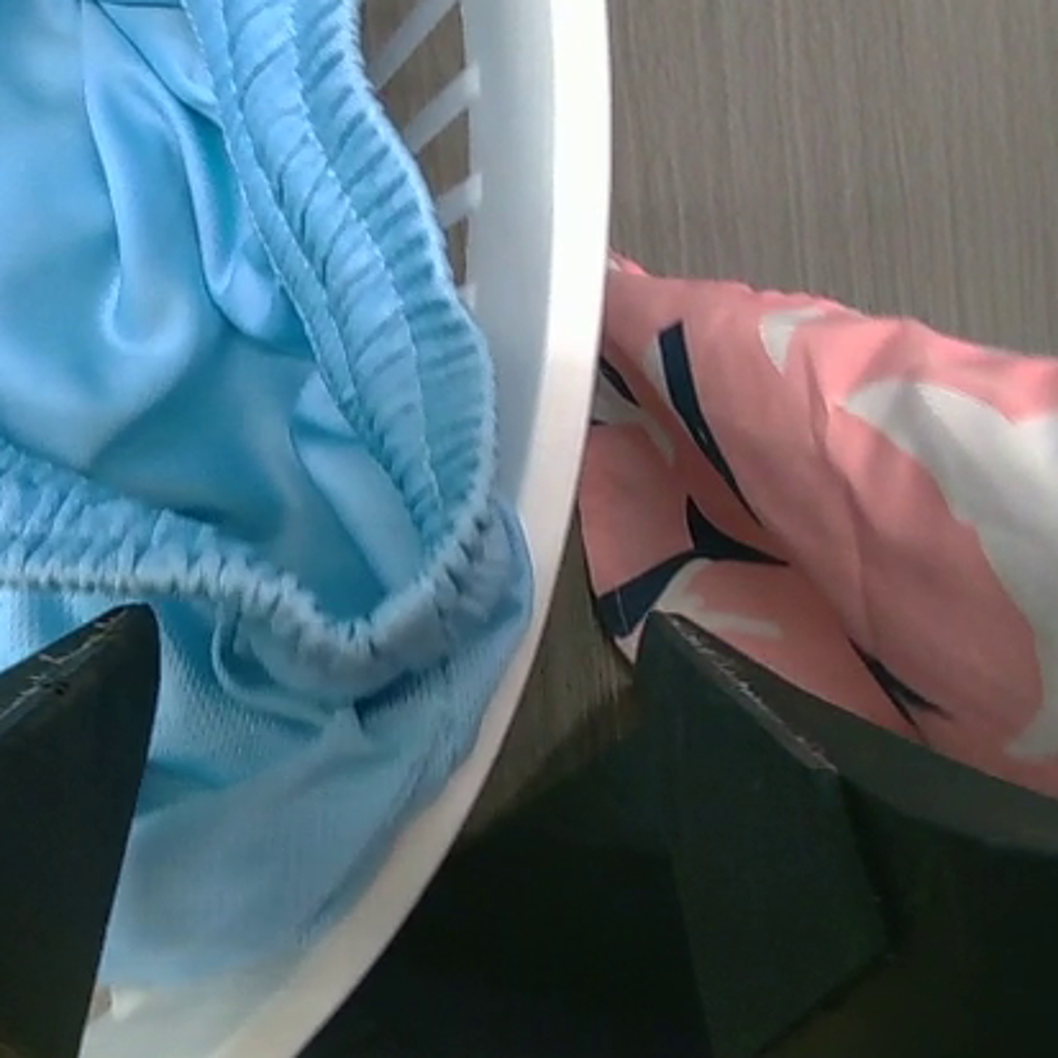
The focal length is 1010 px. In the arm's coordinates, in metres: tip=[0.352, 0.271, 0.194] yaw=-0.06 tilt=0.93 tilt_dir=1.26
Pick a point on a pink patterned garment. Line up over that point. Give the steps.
Pink patterned garment: at (869, 495)
Where the gripper would land: (385, 637)
Gap right in the picture: about 0.099 m
Gap up in the picture: about 0.023 m
Picture right, in the arm's axes = (cos(yaw), sin(yaw)) = (cos(-0.06), sin(-0.06)) = (0.998, -0.060)
Picture up, in the arm's axes = (-sin(yaw), cos(yaw)) = (0.060, 0.998)
Move = gap right * picture right + gap up * picture up = 0.099 * (0.998, -0.060) + 0.023 * (0.060, 0.998) = (0.100, 0.017) m
Goal = tip + move = (0.352, 0.271) + (0.100, 0.017) = (0.452, 0.288) m
Length of the move = sqrt(0.100^2 + 0.017^2) = 0.101 m
Lined up before moving (within 0.02 m)? 0.101 >= 0.02, so no
